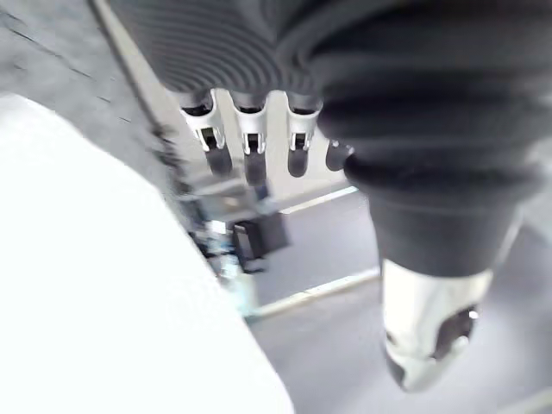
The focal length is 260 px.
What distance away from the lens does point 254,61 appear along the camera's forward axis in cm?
7.7

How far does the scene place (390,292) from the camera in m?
0.096

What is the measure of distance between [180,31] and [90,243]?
0.118 metres

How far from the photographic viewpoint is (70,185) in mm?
146

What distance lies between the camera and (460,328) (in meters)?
0.093

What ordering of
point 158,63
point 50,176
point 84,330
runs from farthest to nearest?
point 50,176 → point 84,330 → point 158,63

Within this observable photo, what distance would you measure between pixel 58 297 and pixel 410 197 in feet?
0.470

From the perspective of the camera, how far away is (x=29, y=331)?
0.098 meters

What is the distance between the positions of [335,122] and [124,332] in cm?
13.4

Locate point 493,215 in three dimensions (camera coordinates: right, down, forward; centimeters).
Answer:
(4.8, 0.0, 6.1)

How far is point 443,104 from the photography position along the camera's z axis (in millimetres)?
52

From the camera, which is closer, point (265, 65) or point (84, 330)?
point (265, 65)

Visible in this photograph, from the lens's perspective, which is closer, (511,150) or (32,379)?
(511,150)

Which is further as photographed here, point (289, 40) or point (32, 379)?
point (32, 379)

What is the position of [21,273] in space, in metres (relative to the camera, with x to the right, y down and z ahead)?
(-0.110, 0.025, 0.108)

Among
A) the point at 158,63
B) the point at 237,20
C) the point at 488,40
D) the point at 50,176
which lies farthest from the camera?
the point at 50,176

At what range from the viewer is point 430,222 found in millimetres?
70

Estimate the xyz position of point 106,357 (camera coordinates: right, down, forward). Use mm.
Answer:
(-78, 62, 113)

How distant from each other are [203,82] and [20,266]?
0.109m

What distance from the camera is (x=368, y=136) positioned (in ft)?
0.201

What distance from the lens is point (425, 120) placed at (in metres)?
0.054

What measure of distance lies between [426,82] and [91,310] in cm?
15.2

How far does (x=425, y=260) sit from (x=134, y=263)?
0.148 metres
